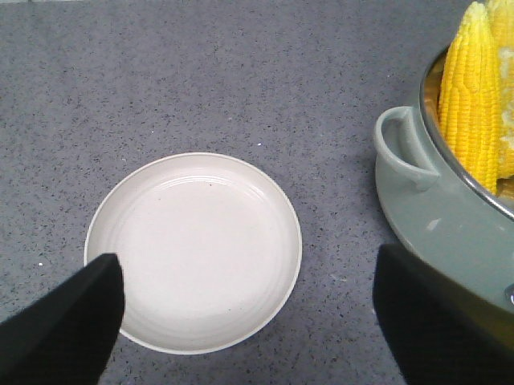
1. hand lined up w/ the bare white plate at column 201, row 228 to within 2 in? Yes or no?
No.
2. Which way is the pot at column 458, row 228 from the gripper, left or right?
Right.
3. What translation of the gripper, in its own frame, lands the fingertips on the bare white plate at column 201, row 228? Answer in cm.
4.2 cm to the left, 11.9 cm down and 24.2 cm forward.
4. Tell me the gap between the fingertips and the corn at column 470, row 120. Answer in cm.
27.7 cm.
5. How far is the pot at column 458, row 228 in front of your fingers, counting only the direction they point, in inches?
6.4 in.
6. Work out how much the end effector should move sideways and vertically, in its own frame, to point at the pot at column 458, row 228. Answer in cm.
16.0 cm to the right and 7.6 cm down.
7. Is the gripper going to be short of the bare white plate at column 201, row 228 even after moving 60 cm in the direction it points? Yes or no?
No.
